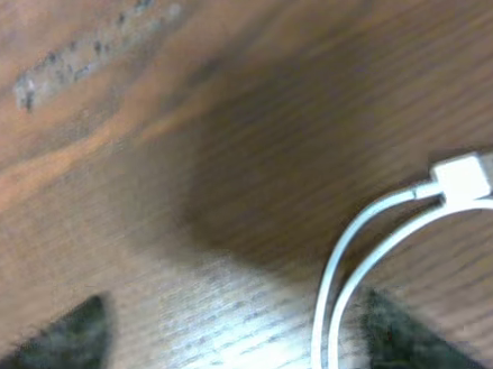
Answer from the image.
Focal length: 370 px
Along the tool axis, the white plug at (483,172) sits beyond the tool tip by 4.5 cm.
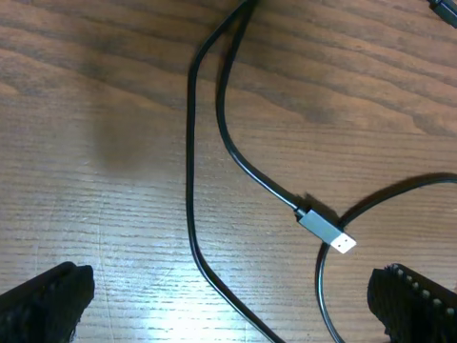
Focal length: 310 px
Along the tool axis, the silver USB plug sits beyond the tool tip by 9.4 cm.
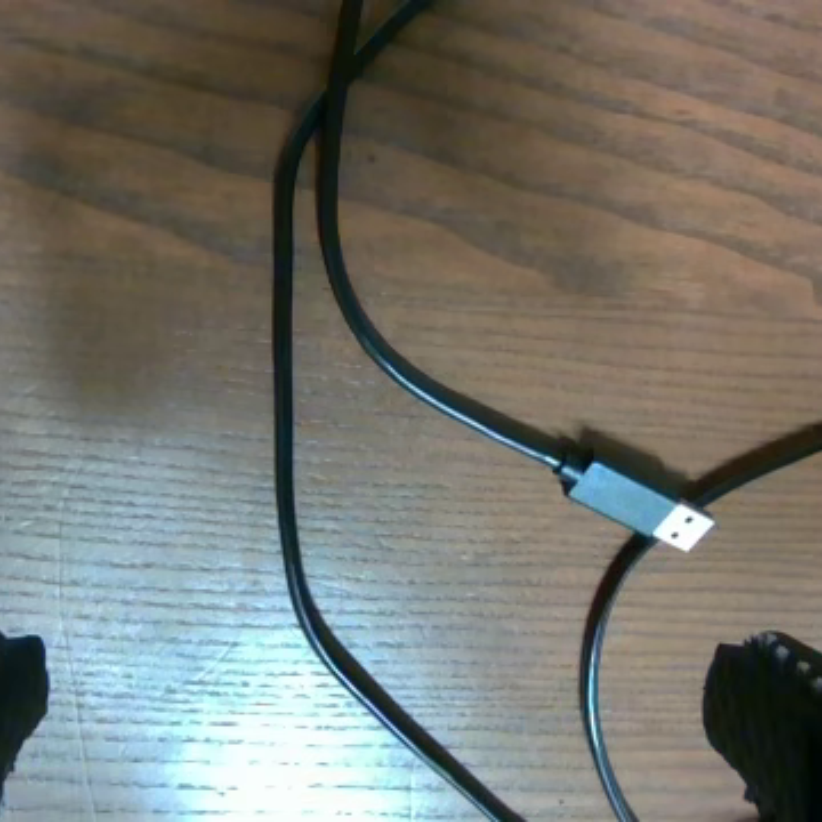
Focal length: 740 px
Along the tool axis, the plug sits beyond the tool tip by 9.5 cm.
